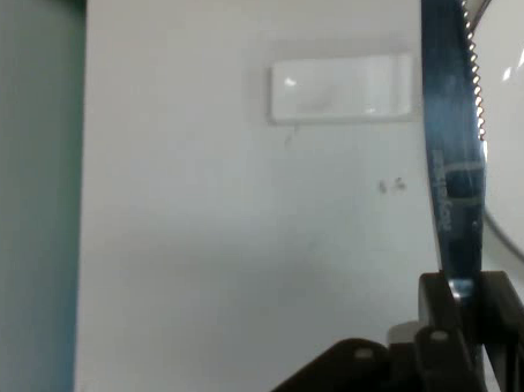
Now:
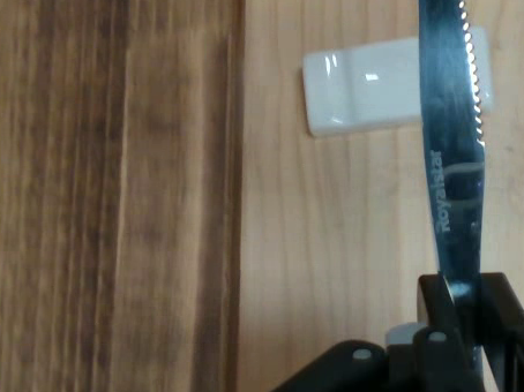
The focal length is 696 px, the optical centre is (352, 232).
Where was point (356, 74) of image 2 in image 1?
out of view
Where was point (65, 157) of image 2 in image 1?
out of view
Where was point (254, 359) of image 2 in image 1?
out of view
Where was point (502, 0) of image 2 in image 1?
out of view
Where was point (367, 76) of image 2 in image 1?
out of view
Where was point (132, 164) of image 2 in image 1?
out of view
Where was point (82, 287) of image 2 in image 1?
out of view
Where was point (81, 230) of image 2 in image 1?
out of view
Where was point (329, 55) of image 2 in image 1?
out of view
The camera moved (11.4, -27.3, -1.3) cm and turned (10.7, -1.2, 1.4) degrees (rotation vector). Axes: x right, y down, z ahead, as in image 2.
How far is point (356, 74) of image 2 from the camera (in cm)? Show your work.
Same point in image 1: out of view, so can't triangulate
Depth by eye ≈ 37.7 cm
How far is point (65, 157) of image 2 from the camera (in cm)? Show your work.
Same point in image 1: out of view, so can't triangulate
Depth by eye ≈ 30.4 cm
